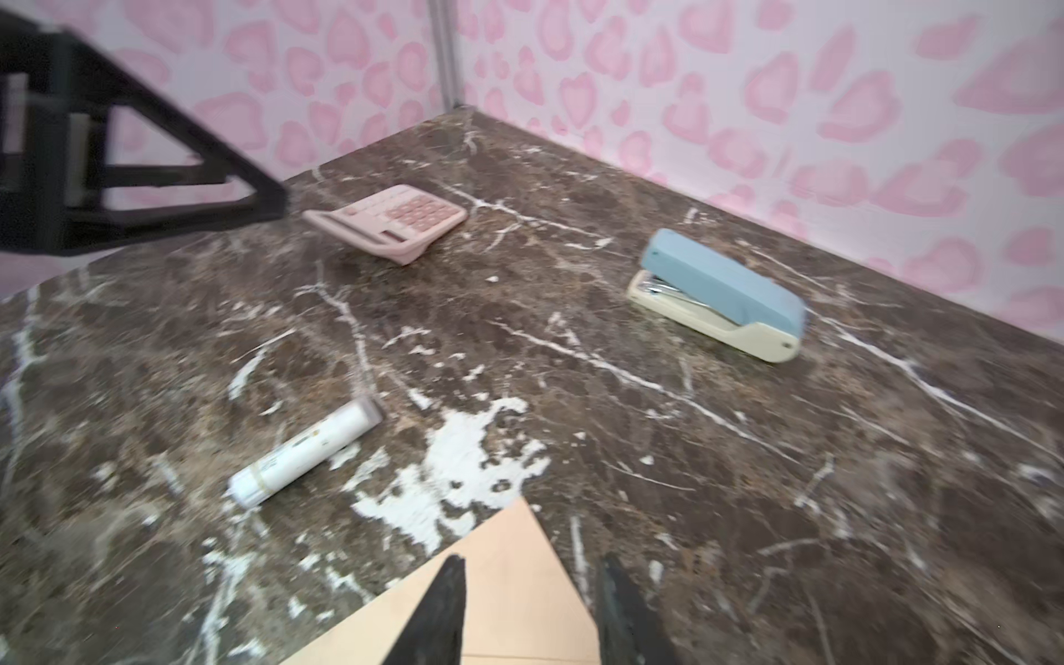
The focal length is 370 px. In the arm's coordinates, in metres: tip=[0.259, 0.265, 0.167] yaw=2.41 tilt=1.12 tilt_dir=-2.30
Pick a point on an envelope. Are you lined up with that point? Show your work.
Envelope: pixel (506, 581)
Going straight down, the gripper lands at: (528, 599)
Gap right in the picture ~ -0.014 m
Gap up in the picture ~ 0.009 m
Picture right, in the arm's axes = (cos(yaw), sin(yaw)) = (cos(2.41), sin(2.41)) = (-0.744, 0.668)
Picture up, in the arm's axes = (-sin(yaw), cos(yaw)) = (-0.668, -0.744)
Move = gap right * picture right + gap up * picture up = -0.014 * (-0.744, 0.668) + 0.009 * (-0.668, -0.744) = (0.004, -0.016) m
Target = tip + move = (0.259, 0.265) + (0.004, -0.016) = (0.263, 0.249) m
Length of the move = sqrt(0.004**2 + (-0.016)**2) = 0.016 m
Lined up (within 0.02 m)? 0.016 < 0.02, so yes
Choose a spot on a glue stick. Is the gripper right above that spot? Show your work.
Glue stick: pixel (305, 455)
Going straight down, the gripper lands at: (528, 599)
Gap right in the picture ~ -0.158 m
Gap up in the picture ~ 0.080 m
Picture right, in the arm's axes = (cos(yaw), sin(yaw)) = (cos(2.41), sin(2.41)) = (-0.744, 0.668)
Picture up, in the arm's axes = (-sin(yaw), cos(yaw)) = (-0.668, -0.744)
Move = gap right * picture right + gap up * picture up = -0.158 * (-0.744, 0.668) + 0.080 * (-0.668, -0.744) = (0.064, -0.165) m
Target = tip + move = (0.259, 0.265) + (0.064, -0.165) = (0.323, 0.100) m
Length of the move = sqrt(0.064**2 + (-0.165)**2) = 0.177 m
Lined up (within 0.02 m)? 0.177 >= 0.02, so no
